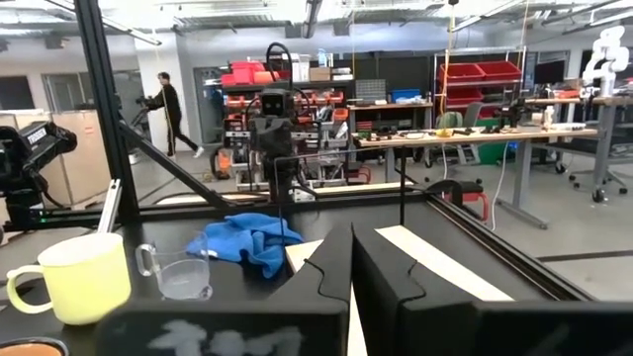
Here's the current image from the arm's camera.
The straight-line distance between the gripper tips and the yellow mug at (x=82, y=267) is 400 millimeters.
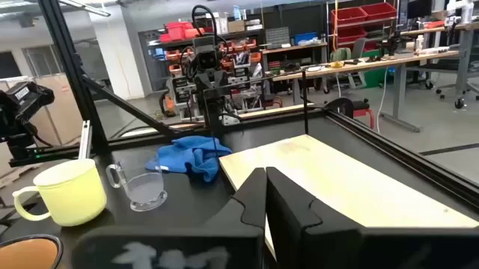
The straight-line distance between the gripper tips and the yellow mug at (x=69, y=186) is 392 millimeters.
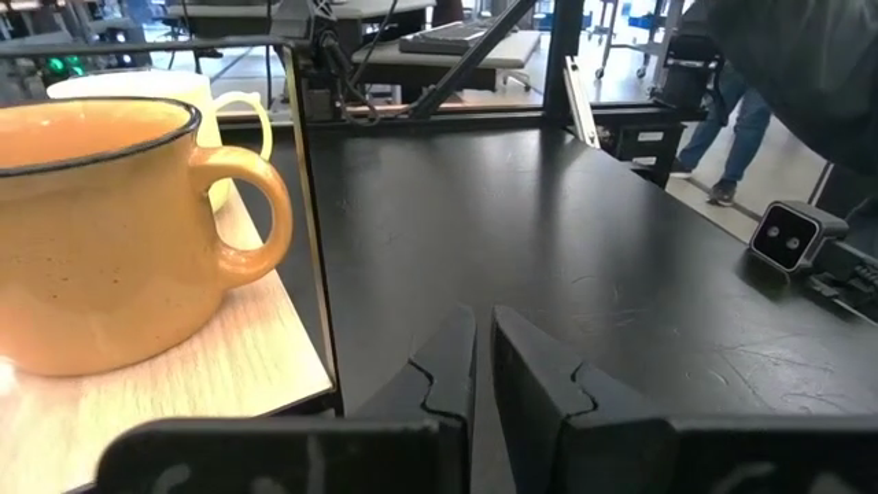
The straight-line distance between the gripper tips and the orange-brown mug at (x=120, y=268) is 155 millimeters.
